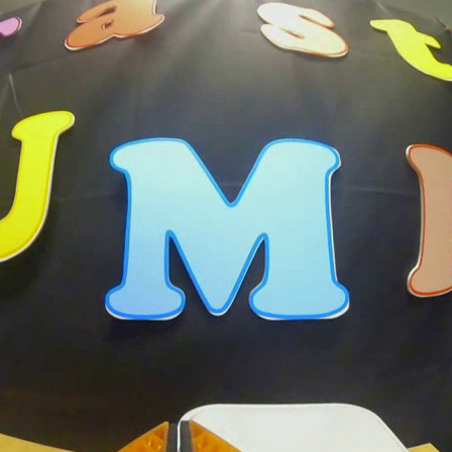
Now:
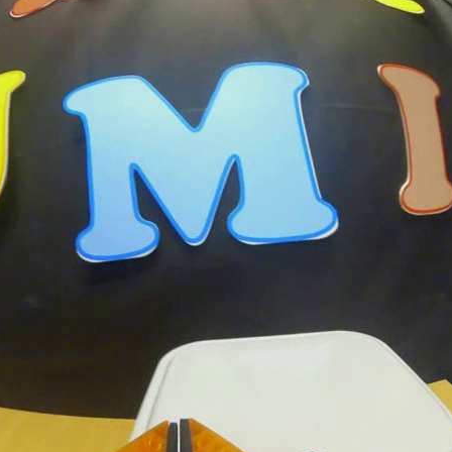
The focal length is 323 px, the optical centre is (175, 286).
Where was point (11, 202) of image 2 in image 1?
[45, 244]
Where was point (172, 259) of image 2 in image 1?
[193, 325]
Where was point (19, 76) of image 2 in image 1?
[69, 118]
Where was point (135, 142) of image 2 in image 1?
[174, 209]
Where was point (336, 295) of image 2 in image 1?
[337, 367]
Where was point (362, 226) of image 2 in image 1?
[370, 306]
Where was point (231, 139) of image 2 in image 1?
[263, 218]
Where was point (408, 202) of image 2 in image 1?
[415, 285]
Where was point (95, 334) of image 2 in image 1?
[107, 382]
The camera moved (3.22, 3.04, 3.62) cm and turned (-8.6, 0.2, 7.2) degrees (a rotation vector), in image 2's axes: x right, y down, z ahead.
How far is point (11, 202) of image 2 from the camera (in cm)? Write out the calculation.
Same point in image 1: (45, 244)
Lens distortion: too large to triangulate
Estimated depth ≈ 45.7 cm
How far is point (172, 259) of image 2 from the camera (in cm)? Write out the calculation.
Same point in image 1: (193, 325)
Lens distortion: too large to triangulate
Estimated depth ≈ 46.3 cm
